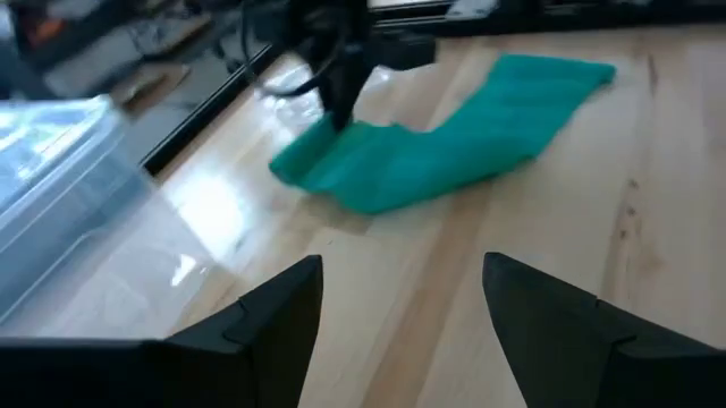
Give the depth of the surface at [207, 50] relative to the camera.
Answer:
207.8 centimetres
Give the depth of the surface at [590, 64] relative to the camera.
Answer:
35.1 centimetres
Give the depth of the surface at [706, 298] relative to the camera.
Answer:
20.5 centimetres
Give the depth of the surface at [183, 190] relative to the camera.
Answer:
42.8 centimetres
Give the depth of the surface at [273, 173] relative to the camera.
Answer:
36.4 centimetres
